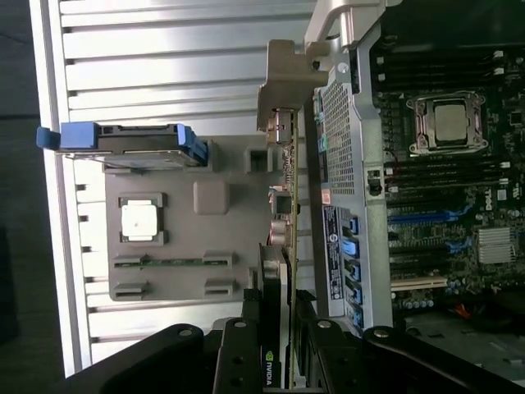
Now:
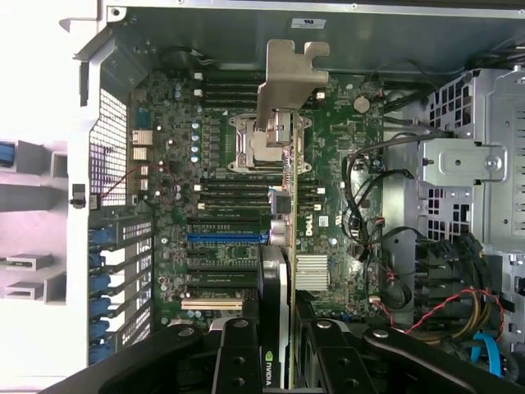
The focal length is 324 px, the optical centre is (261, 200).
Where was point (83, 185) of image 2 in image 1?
[378, 172]
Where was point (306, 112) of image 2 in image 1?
[479, 90]
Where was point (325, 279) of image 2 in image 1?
[509, 251]
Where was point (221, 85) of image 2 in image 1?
[396, 69]
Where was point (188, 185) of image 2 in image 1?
hidden
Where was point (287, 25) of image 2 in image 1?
out of view
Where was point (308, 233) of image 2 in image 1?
[487, 208]
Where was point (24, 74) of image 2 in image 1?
[188, 72]
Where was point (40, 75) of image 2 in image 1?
[205, 72]
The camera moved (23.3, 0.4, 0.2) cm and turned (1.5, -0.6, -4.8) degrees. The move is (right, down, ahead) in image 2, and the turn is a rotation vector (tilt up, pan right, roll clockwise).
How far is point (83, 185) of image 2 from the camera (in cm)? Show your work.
Match in image 1: (378, 172)
Lens distortion: small
With the camera's turn undone = (378, 172) rotated by (-1.5, 0.6, 4.8) degrees = (383, 190)
Shift in x = 383 - 83 = 300 px
Pixels from centre = 383 - 261 = 122 px
Depth = (focal length * move right - pixels from centre * move ahead) / shift = (324 * 23.3 - 122 * 0.2) / 300 = (7549.2 - 24.4) / 300 = 7524.8 / 300 = 25.1 cm
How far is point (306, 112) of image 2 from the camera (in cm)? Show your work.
Match in image 1: (479, 90)
Lens distortion: small
With the camera's turn undone = (479, 90) rotated by (-1.5, 0.6, 4.8) degrees = (490, 117)
Shift in x = 490 - 306 = 184 px
Pixels from centre = 490 - 261 = 229 px
Depth = (focal length * move right - pixels from centre * move ahead) / shift = (324 * 23.3 - 229 * 0.2) / 184 = (7549.2 - 45.8) / 184 = 7503.4 / 184 = 40.8 cm
